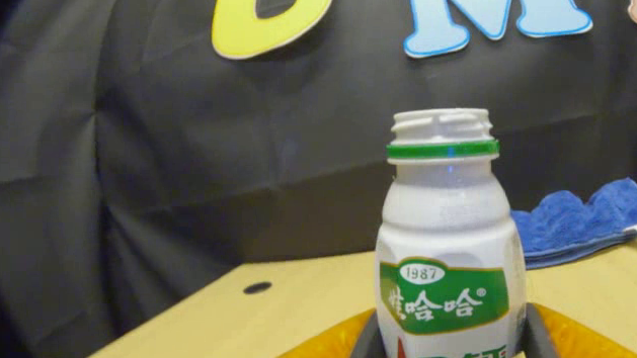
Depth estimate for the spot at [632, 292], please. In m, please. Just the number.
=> 0.175
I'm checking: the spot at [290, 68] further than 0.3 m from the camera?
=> yep
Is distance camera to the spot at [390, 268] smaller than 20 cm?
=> yep
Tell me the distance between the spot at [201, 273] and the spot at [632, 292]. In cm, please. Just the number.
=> 90.4
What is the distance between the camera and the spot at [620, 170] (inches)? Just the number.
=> 15.6
